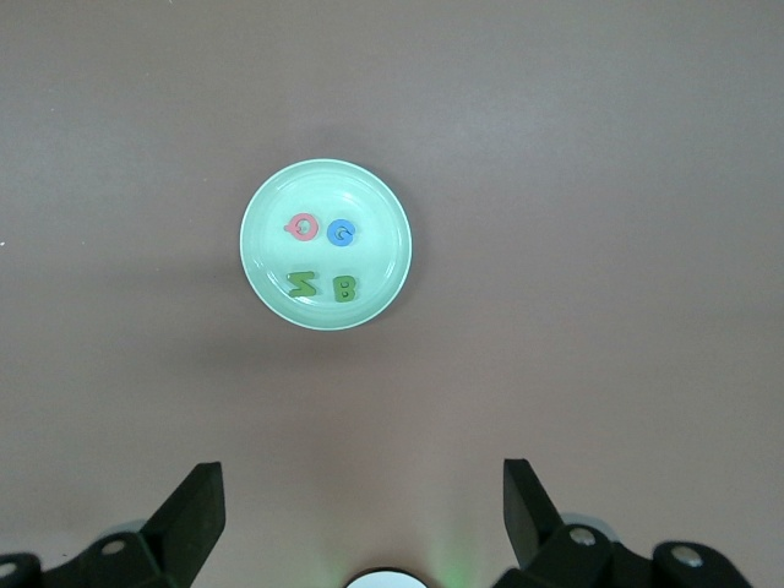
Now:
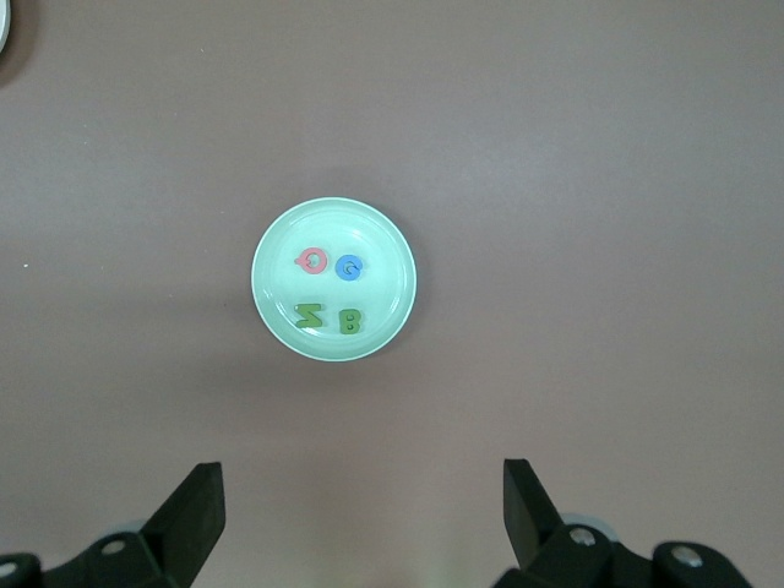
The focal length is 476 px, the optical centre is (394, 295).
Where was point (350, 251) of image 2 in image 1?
[342, 216]
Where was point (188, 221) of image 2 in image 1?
[169, 190]
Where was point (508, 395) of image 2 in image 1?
[510, 357]
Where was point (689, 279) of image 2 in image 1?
[693, 232]
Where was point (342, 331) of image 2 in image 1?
[337, 299]
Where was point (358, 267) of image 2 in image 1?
[350, 232]
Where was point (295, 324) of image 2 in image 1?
[288, 293]
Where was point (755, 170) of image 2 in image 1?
[764, 114]
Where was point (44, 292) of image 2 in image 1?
[24, 271]
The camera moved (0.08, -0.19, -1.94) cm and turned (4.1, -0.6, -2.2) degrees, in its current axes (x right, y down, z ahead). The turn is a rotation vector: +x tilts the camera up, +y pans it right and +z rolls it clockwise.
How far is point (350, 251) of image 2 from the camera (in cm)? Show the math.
Same point in image 1: (342, 216)
Lens distortion: small
Corrected for the turn = (342, 216) rotated by (-4.1, 0.6, 2.2) degrees = (350, 249)
Shift in y = 249 - 251 = -2 px, too small to triangulate
Depth by eye: about 58.5 cm
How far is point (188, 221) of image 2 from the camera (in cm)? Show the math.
Same point in image 1: (169, 190)
Lens distortion: small
Corrected for the turn = (169, 190) rotated by (-4.1, 0.6, 2.2) degrees = (182, 217)
Shift in x = 182 - 188 = -6 px, too small to triangulate
Depth by eye: about 58.8 cm
